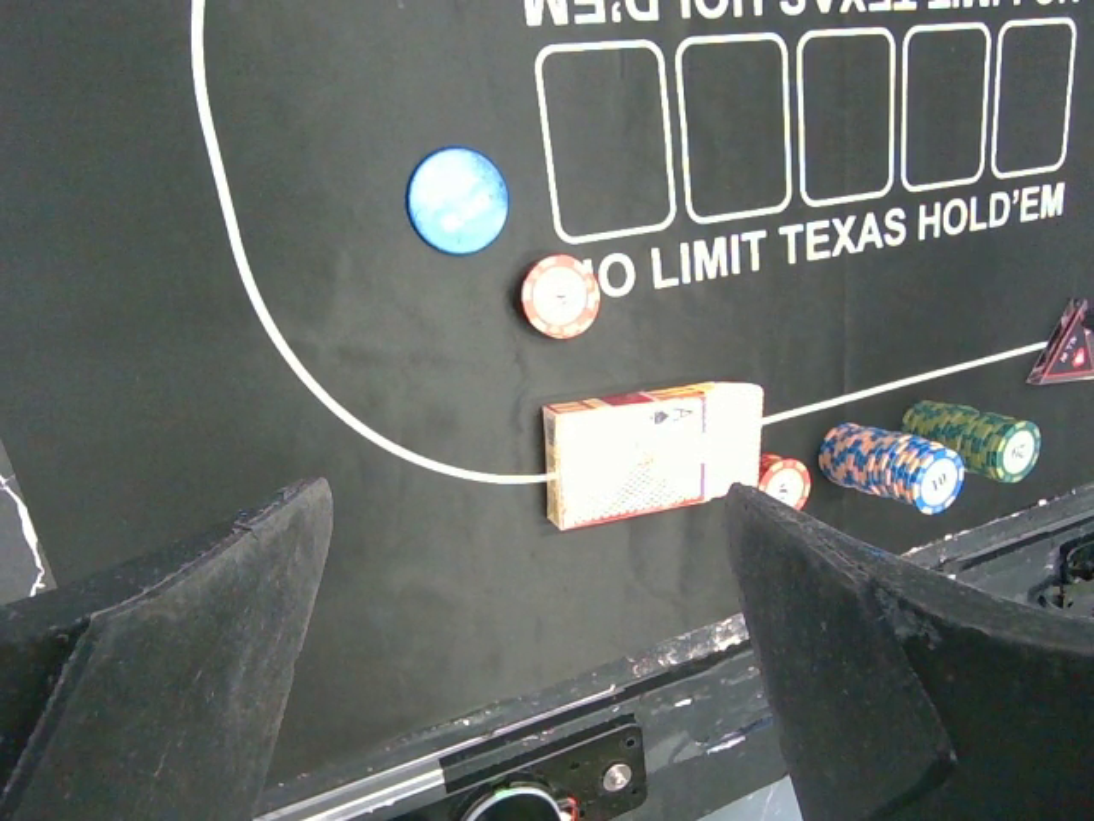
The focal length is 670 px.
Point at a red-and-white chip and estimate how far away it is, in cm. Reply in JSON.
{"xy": [559, 295], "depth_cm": 33.8}
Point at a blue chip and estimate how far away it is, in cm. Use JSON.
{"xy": [457, 195], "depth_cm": 31.8}
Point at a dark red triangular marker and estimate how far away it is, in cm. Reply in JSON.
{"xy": [1065, 360], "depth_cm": 49.9}
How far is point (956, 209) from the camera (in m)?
0.437
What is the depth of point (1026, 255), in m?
0.469
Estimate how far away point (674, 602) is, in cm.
42.6
